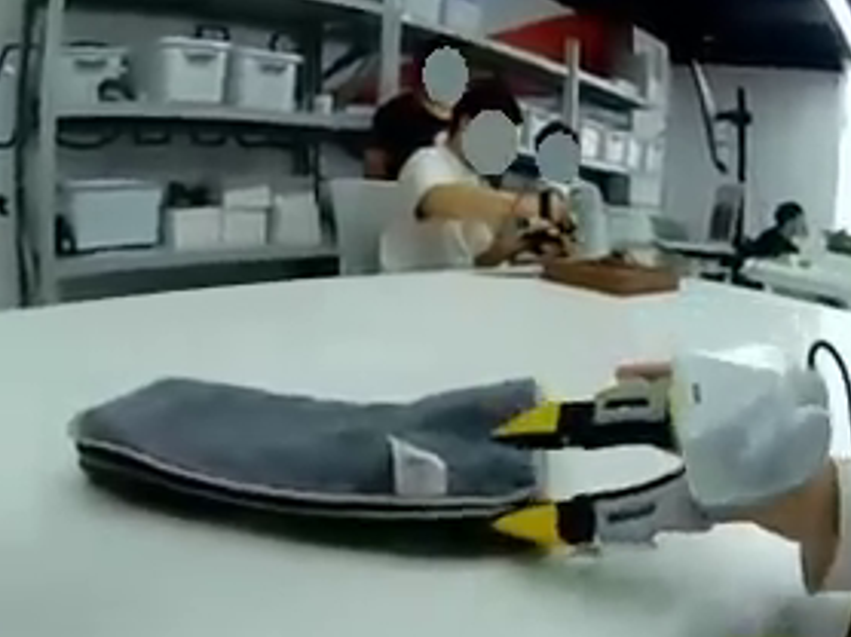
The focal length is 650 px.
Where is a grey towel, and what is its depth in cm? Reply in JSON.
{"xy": [234, 445], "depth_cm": 44.5}
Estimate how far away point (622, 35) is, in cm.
467.2
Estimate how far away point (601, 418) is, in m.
0.364
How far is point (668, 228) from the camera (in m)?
4.143
